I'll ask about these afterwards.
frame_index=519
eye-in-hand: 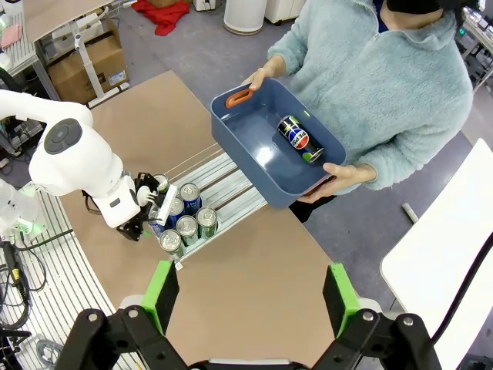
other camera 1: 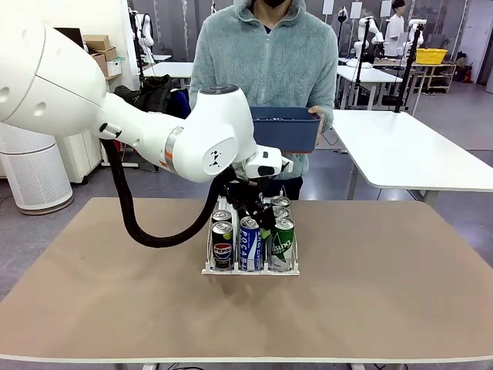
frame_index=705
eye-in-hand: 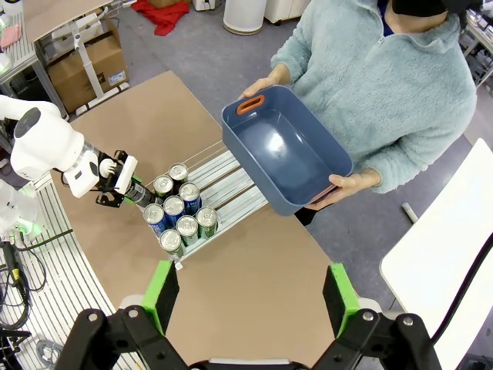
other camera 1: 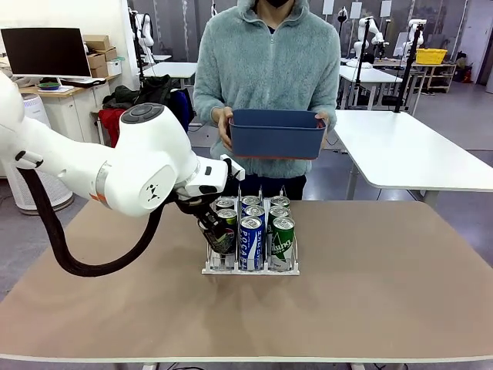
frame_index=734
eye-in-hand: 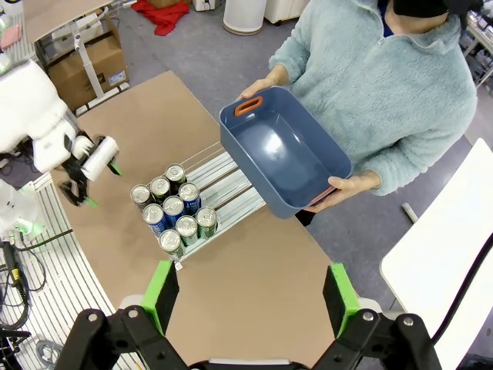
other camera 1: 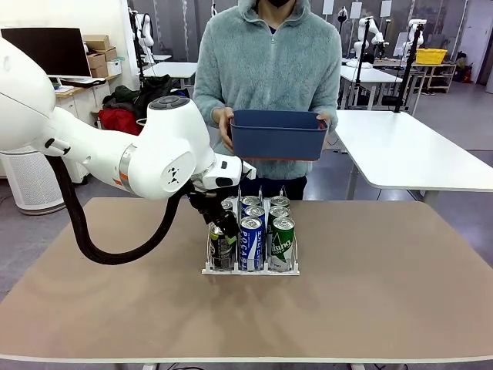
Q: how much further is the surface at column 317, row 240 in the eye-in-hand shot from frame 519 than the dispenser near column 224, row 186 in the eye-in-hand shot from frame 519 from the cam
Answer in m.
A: 0.93 m
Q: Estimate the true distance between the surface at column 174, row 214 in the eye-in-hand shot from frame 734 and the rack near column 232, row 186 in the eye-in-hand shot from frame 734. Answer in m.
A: 0.25 m
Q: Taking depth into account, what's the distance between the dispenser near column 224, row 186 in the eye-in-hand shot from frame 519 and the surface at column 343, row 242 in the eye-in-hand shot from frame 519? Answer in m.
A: 1.25 m
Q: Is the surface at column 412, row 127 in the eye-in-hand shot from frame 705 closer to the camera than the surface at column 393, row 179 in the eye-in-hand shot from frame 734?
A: yes
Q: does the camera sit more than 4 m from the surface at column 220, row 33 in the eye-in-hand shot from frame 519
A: no
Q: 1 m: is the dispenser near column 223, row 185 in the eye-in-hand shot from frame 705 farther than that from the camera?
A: no
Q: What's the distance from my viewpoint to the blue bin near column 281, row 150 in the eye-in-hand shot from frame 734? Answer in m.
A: 0.69 m
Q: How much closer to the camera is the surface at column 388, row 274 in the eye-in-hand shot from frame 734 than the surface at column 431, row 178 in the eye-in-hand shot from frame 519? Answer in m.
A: 1.28 m
